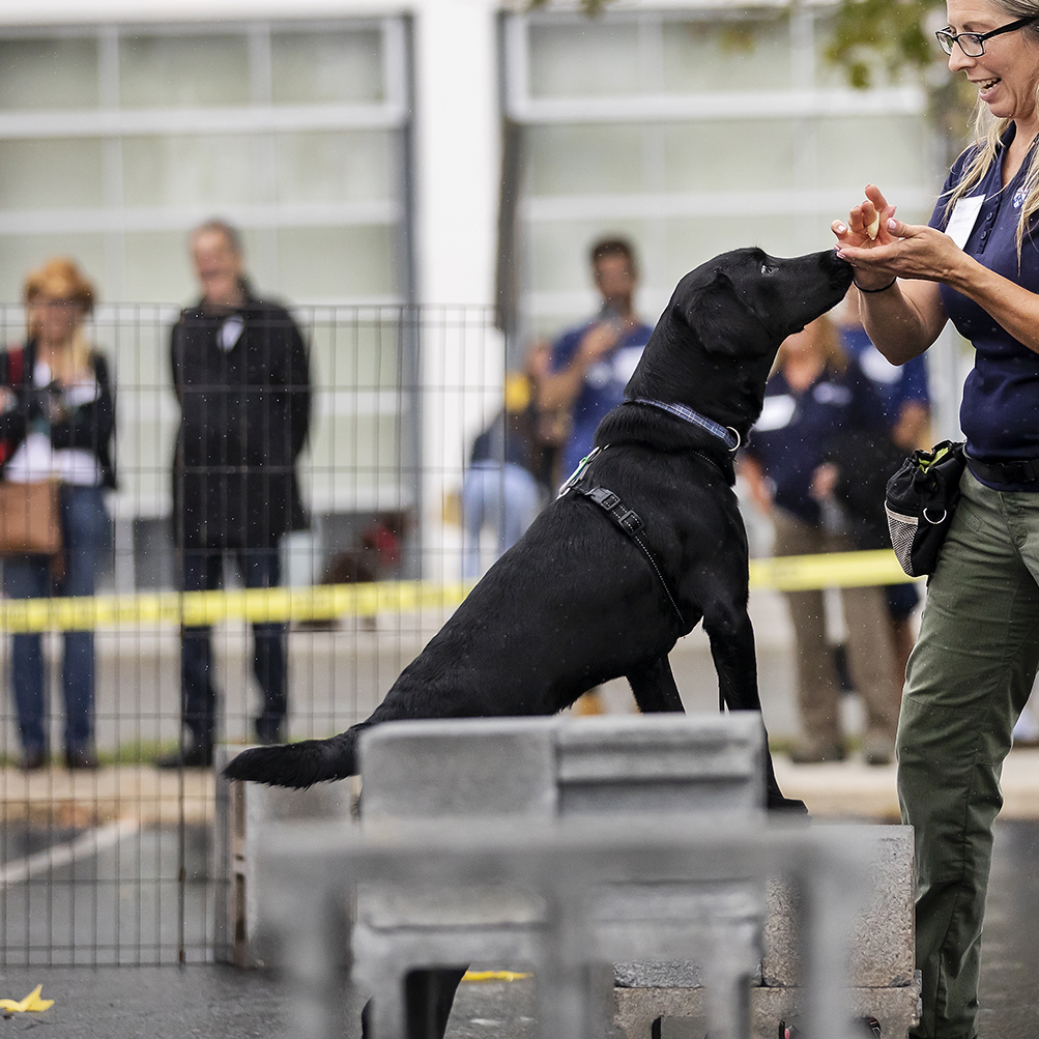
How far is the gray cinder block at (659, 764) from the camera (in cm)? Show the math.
Edges: (554, 765), (766, 762)
Real size ≈ 28.0 cm
Apparent size = √((766 − 554)² + (765 − 762)²) = 212 px
Focal length ≈ 4080 px
Distance = focal length × real size / apparent size = 4080 × 28.0 / 212 = 538.9 cm
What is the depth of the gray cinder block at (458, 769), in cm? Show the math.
Edges: (360, 772), (556, 765)
Real size ≈ 25.7 cm
Apparent size = √((556 − 360)² + (772 − 765)²) = 196 px
Distance = focal length × real size / apparent size = 4080 × 25.7 / 196 = 535.0 cm
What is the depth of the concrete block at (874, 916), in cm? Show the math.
Edges: (853, 824), (853, 986)
Real size ≈ 30.3 cm
Apparent size = 986 − 824 = 162 px
Distance = focal length × real size / apparent size = 4080 × 30.3 / 162 = 763.1 cm
